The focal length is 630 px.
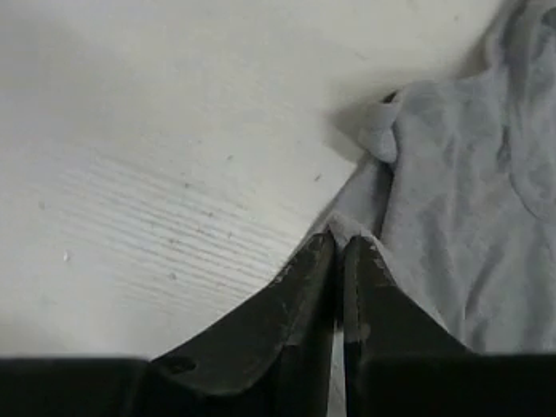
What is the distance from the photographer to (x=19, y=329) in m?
0.281

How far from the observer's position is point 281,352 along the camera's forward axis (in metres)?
0.081

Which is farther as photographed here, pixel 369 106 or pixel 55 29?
pixel 369 106

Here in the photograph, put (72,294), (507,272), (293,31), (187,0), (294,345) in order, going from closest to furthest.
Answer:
(294,345) < (72,294) < (187,0) < (293,31) < (507,272)

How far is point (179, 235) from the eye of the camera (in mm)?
319

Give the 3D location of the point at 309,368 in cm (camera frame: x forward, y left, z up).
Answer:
(9.8, -0.5, -2.5)

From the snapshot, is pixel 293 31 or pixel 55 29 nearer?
pixel 55 29

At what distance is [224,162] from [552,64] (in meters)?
0.305

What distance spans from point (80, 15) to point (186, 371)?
27.2 centimetres

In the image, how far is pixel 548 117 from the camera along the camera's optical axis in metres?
0.473

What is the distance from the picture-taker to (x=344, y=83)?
0.379 m

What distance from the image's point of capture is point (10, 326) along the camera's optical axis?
0.280 metres

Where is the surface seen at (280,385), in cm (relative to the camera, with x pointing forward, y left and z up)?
(7.0, 0.0, -1.9)

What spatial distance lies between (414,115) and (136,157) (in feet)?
0.606

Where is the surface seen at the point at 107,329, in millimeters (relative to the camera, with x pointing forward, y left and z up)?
(298, 76, -55)

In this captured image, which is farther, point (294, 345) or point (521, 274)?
point (521, 274)

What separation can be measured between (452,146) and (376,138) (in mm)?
67

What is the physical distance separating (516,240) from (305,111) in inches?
7.45

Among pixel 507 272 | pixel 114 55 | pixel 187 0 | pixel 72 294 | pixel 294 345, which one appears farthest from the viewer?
pixel 507 272

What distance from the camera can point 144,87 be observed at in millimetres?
319

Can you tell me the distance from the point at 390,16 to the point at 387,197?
0.123m

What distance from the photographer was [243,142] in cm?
34.2

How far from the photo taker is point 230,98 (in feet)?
1.120
